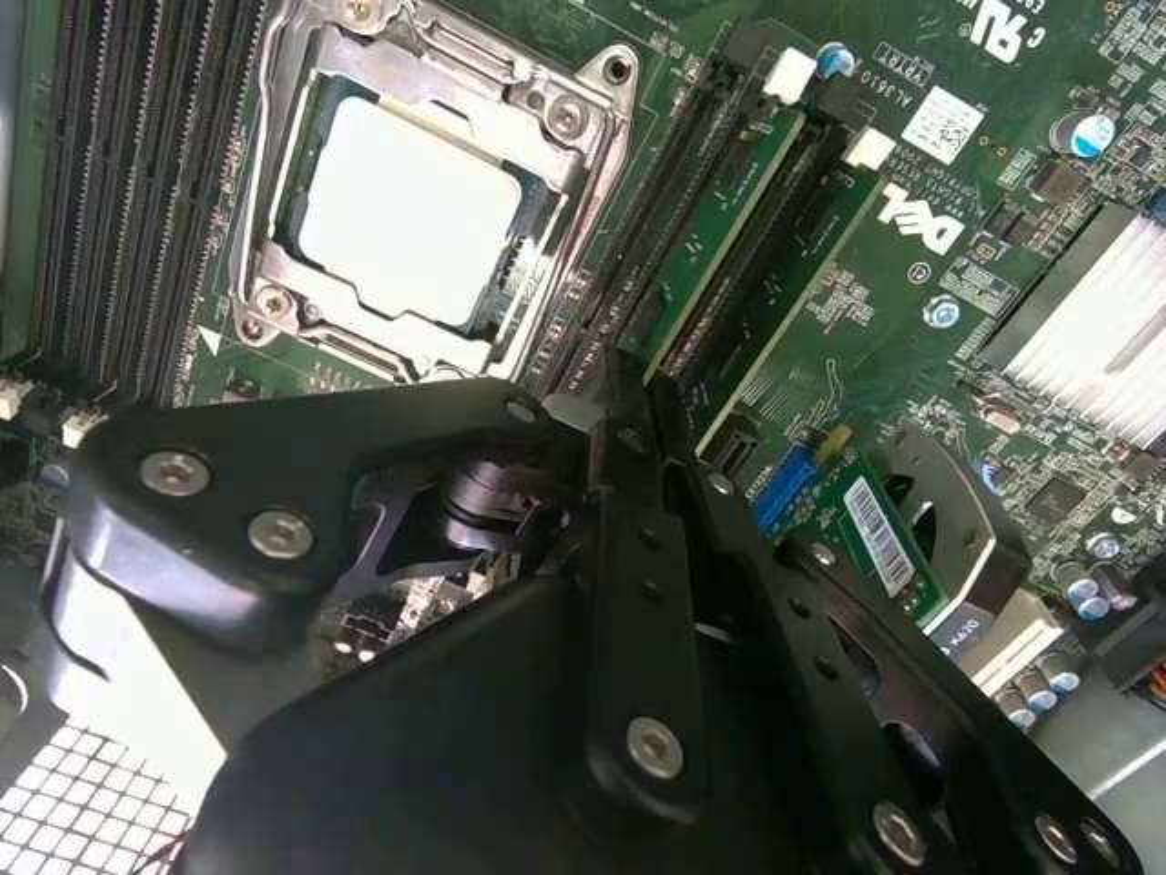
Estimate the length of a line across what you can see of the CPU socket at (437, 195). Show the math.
Real size ~ 7.9 cm
Opposite edges: (251, 170), (598, 218)
Size in pixels = sqrt((598 - 251)**2 + (218 - 170)**2) = 350 px
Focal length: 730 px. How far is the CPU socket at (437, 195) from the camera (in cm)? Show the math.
Depth = focal length * real size / size in pixels = 730 * 7.9 / 350 = 16.5 cm
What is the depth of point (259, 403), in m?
0.089
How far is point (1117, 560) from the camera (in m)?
0.201
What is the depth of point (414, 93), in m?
0.150
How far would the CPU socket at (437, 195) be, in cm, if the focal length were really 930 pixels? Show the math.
Depth = focal length * real size / size in pixels = 930 * 7.9 / 350 = 21.0 cm
